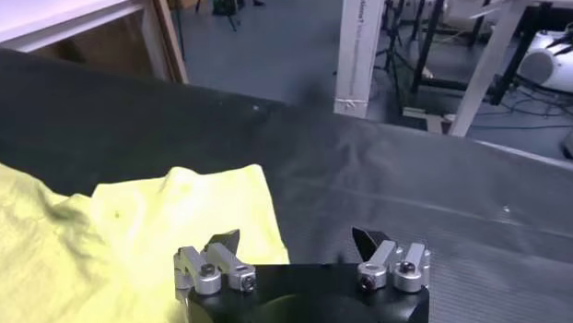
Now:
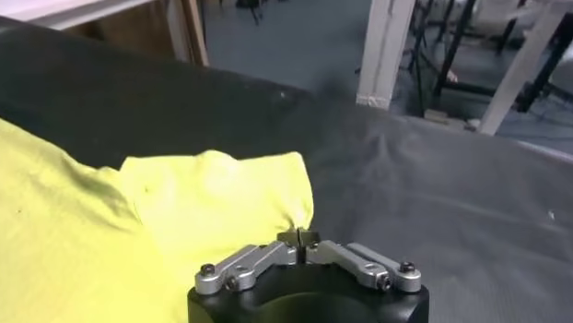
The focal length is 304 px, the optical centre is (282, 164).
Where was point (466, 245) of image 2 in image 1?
[431, 244]
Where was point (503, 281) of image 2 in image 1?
[464, 276]
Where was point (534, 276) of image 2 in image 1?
[492, 268]
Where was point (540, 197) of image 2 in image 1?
[498, 192]
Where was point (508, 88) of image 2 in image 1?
[477, 83]
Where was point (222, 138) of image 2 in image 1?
[197, 155]
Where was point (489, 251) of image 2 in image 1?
[452, 248]
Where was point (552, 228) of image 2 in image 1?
[508, 222]
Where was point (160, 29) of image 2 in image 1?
[135, 44]
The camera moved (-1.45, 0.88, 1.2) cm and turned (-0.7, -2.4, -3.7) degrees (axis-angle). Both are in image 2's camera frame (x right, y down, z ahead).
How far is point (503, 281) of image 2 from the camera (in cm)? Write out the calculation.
Same point in image 1: (464, 276)
Lens distortion: small
Without the rotation = (464, 276) rotated by (0.7, 2.4, 3.7) degrees = (473, 287)
Disparity in x = 473 - 503 = -30 px
Pixels from centre = 473 - 282 = 191 px
Depth = (focal length × move right - pixels from centre × move ahead) / disparity = (304 × (-1.45) - 191 × 1.2) / (-30) = (-440.8 - 229.2) / (-30) = -670 / (-30) = 22.3 cm
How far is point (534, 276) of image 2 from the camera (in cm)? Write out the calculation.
Same point in image 1: (492, 268)
Lens distortion: small
Without the rotation = (492, 268) rotated by (0.7, 2.4, 3.7) degrees = (503, 281)
Disparity in x = 503 - 534 = -31 px
Pixels from centre = 503 - 282 = 221 px
Depth = (focal length × move right - pixels from centre × move ahead) / disparity = (304 × (-1.45) - 221 × 1.2) / (-31) = (-440.8 - 265.2) / (-31) = -706 / (-31) = 22.8 cm
